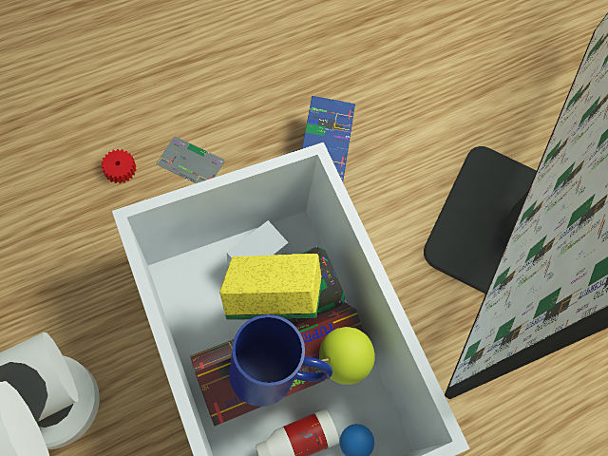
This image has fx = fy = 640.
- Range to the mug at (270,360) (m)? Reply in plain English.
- Somewhere near 0.738 m.
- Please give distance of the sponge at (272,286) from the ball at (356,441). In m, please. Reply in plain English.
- Just about 0.232 m.
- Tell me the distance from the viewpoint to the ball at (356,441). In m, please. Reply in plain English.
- It's about 0.763 m away.
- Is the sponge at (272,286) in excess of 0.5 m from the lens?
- Yes
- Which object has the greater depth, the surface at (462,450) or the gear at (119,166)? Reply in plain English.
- The gear at (119,166) sits farther back.
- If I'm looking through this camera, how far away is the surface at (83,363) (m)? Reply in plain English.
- Around 0.815 m.
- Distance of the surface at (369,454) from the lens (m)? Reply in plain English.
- It's 0.771 m away.
